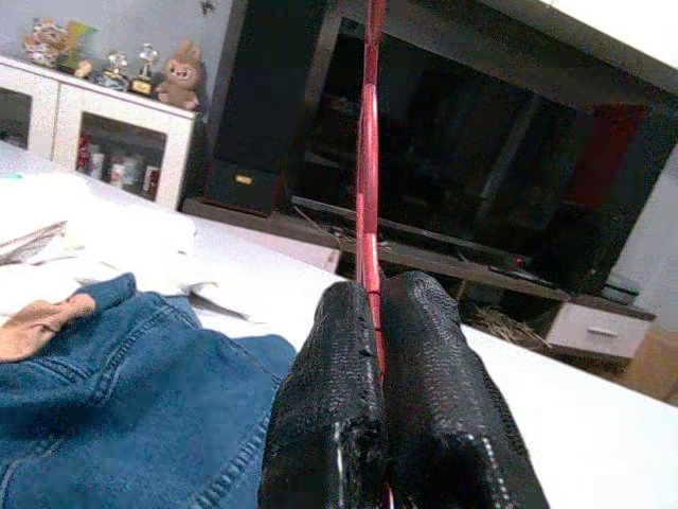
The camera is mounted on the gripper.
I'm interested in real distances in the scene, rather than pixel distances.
The vector from the spot at <57, 281> to the spot at <24, 197> has a length of 9.9 centimetres.
Of the spot at <338, 295> and the spot at <52, 265>, the lower depth value goes to the spot at <338, 295>.
As far as I can tell, the spot at <43, 343> is 32.6 centimetres from the camera.
Seen from the camera, the spot at <24, 197> lies at a depth of 41.5 centimetres.
Between the spot at <57, 281> and the spot at <396, 319>, the more distant from the lens is the spot at <57, 281>.
The camera's distance to the spot at <356, 378> comes out to 6.3 centimetres.
